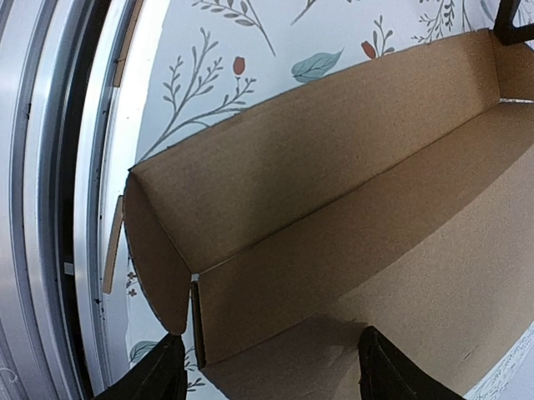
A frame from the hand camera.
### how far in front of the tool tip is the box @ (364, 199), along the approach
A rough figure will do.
0.05 m

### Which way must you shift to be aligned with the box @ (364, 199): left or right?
right

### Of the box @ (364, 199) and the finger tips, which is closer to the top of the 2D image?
the box @ (364, 199)

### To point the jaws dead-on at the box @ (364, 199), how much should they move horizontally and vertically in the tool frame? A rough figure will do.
right by 0.04 m / up by 0.03 m

